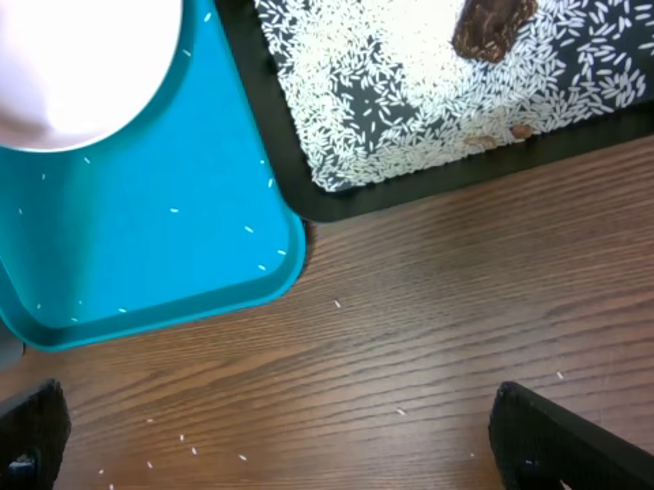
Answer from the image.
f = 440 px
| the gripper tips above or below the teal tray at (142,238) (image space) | below |
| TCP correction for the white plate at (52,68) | 151 mm left, 56 mm up |
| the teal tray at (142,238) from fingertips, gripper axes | 105 mm left, 67 mm down, 239 mm forward |
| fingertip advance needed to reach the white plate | 241 mm |
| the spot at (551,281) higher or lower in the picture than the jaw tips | higher |
